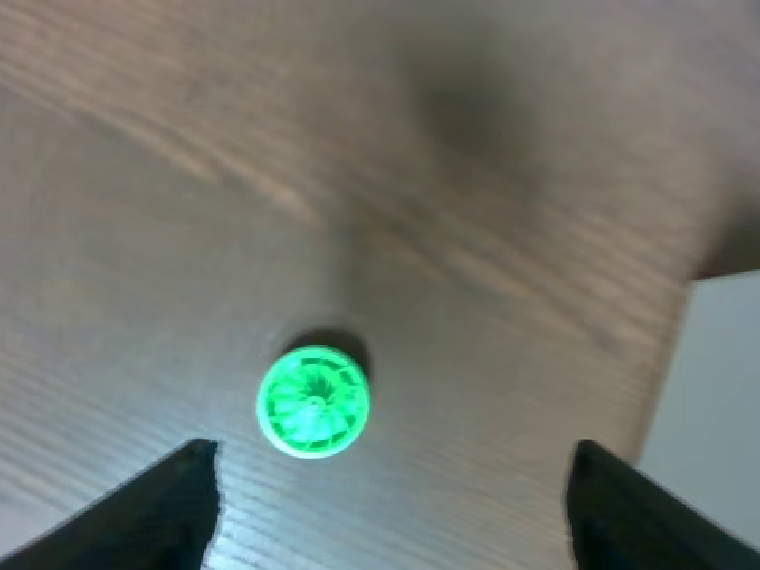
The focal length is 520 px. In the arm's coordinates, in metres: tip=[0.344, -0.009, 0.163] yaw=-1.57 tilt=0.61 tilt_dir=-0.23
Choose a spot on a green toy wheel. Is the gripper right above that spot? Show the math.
Green toy wheel: at (312, 404)
Going straight down, the gripper lands at: (332, 399)
Error right in the picture ≈ -0.009 m
Error up in the picture ≈ -0.002 m
Picture right, in the arm's axes = (cos(yaw), sin(yaw)) = (cos(-1.57), sin(-1.57)) = (0.001, -1.000)
Picture up, in the arm's axes = (-sin(yaw), cos(yaw)) = (1.000, 0.001)
Move = error right * picture right + error up * picture up = -0.009 * (0.001, -1.000) + (-0.002) * (1.000, 0.001) = (-0.002, 0.009) m
Goal = tip + move = (0.344, -0.009) + (-0.002, 0.009) = (0.342, 0.000) m
Length of the move = sqrt((-0.002)^2 + 0.009^2) = 0.009 m
Lined up (within 0.02 m)? 0.009 < 0.02, so yes
